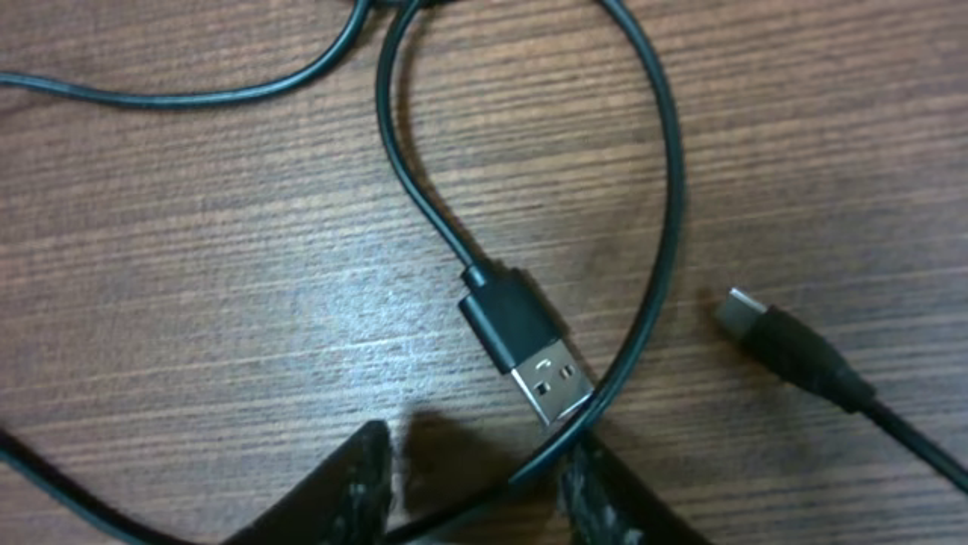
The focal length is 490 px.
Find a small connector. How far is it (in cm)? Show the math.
Pixel: (516, 327)
Edges: (474, 267), (570, 410)
Size in the image = √((570 - 474)² + (410 - 267)²) = 172 px
Real size ≈ 3.5 cm
Depth = focal length · real size / size in the image = 490 · 3.5 / 172 = 10.0 cm
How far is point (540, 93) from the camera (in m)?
0.110
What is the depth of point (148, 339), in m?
0.117
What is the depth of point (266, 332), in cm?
11.3
